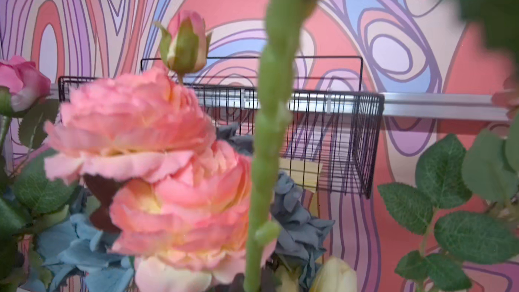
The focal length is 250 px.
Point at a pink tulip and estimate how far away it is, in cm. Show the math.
Position in the image: (19, 75)
Endpoints: (14, 56), (23, 110)
Apparent size = sqrt((23 - 14)^2 + (110 - 56)^2) = 55 px
Real size: about 5.5 cm
Distance from the camera = focal length * real size / apparent size = 250 * 5.5 / 55 = 25.0 cm
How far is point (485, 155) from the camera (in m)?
0.153
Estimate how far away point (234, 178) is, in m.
0.113
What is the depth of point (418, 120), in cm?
37.3
